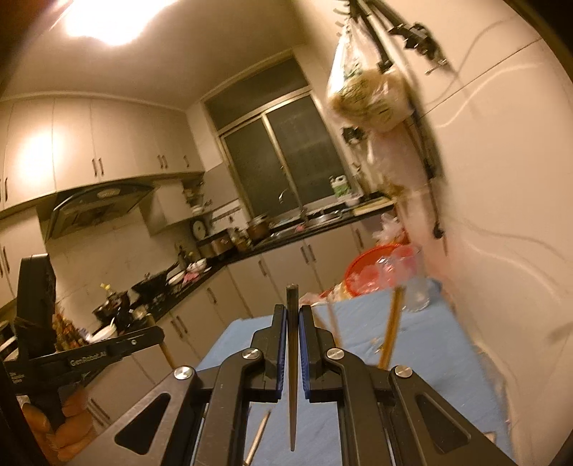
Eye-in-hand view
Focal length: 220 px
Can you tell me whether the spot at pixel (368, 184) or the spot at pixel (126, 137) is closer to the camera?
spot at pixel (126, 137)

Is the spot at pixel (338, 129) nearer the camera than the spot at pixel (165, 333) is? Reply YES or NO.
NO

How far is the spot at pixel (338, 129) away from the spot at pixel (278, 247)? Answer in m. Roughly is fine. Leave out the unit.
1.2

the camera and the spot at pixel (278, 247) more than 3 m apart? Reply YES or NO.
NO

